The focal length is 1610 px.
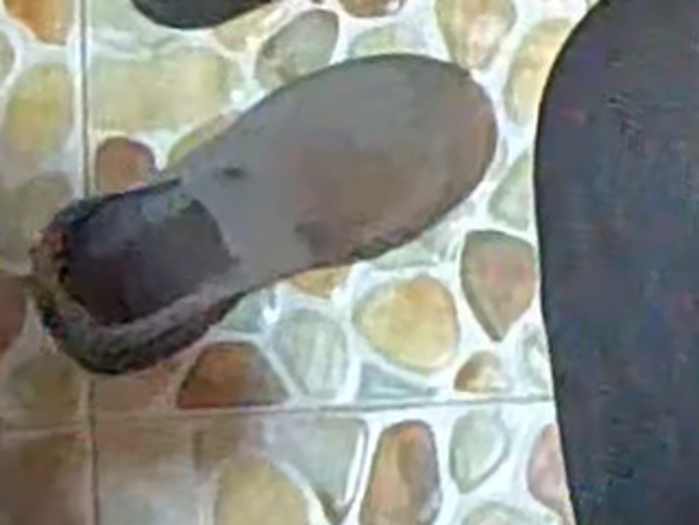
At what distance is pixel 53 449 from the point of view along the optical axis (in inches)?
37.05

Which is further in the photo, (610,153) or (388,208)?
(388,208)

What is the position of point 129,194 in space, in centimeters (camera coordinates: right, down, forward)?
(-12.4, -3.8, 93.2)

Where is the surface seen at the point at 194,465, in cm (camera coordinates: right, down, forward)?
(-8.7, 11.6, 93.4)

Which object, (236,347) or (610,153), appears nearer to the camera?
(610,153)

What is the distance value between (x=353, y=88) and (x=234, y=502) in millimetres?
245

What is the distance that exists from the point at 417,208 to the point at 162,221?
0.146 metres

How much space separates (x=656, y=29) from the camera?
40.9cm

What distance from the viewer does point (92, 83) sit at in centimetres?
97.3

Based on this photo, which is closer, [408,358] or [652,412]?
[652,412]

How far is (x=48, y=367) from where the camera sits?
943mm

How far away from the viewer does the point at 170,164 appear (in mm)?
951

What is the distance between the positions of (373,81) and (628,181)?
485 millimetres

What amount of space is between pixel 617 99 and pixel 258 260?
0.496 m

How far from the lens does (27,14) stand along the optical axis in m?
0.995

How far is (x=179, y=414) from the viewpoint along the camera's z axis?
0.938m

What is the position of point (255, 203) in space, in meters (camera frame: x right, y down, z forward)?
(-0.050, -0.032, 0.885)

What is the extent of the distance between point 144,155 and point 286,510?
22.4 centimetres

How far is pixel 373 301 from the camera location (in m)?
0.921

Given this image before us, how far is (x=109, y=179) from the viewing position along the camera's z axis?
0.965m

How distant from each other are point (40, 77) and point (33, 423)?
0.206 m
